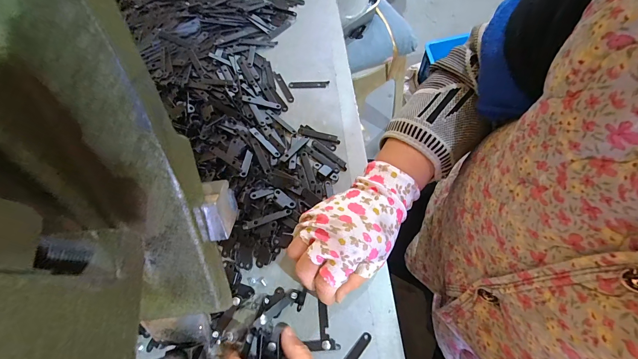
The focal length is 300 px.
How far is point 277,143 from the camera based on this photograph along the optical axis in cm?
35.7

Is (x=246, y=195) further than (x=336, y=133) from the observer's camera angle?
No

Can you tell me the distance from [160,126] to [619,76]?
8.85 inches

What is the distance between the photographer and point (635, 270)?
0.531 ft

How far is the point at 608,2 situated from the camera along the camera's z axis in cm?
16.4

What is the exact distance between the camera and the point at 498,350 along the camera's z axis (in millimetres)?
253

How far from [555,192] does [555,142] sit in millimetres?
33

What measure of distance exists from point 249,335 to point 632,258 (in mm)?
283

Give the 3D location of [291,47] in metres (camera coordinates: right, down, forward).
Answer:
(-0.039, -0.189, 0.423)

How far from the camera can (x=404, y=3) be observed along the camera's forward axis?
4.876ft

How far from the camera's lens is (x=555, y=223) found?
0.20 metres

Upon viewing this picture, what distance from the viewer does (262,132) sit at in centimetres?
36.2

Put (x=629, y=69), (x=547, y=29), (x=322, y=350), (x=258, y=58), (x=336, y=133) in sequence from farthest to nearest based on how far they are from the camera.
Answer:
(x=258, y=58)
(x=336, y=133)
(x=322, y=350)
(x=547, y=29)
(x=629, y=69)

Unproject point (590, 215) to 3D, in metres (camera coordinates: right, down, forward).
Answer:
(0.164, 0.022, 0.179)

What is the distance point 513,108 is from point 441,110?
0.06 meters

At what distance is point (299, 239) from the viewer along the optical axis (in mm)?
278

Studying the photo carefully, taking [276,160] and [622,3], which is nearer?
[622,3]

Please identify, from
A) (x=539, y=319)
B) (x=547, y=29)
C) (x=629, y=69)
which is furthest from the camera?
(x=547, y=29)

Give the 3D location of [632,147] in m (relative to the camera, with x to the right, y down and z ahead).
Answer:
(0.167, -0.017, 0.158)

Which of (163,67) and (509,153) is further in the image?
(163,67)

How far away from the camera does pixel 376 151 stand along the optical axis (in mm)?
1265

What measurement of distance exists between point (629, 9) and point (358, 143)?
243 millimetres

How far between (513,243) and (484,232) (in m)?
0.03
